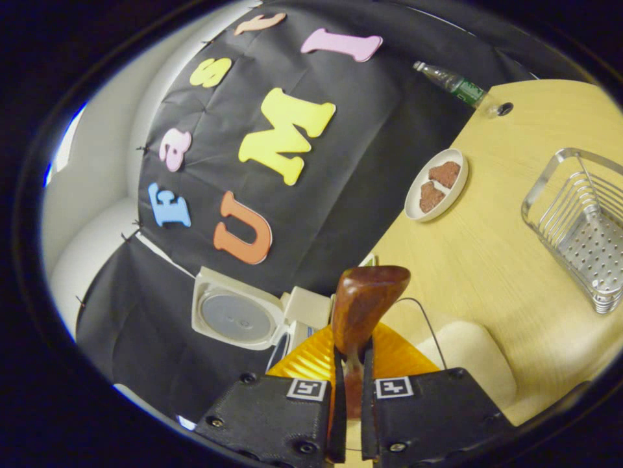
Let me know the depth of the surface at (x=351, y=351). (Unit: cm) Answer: Looks like 9.4 cm.
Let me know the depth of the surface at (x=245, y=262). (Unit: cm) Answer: Looks like 85.9 cm.
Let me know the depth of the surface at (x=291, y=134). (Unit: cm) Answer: Looks like 63.8 cm.
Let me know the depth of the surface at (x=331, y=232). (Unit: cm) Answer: Looks like 72.8 cm.
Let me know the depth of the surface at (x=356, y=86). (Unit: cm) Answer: Looks like 47.7 cm.
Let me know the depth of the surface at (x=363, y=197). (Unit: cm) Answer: Looks like 64.2 cm.
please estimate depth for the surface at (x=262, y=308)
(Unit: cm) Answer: Close to 40.1 cm.
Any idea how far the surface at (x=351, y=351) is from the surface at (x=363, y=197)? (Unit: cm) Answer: Somewhere around 60.4 cm.
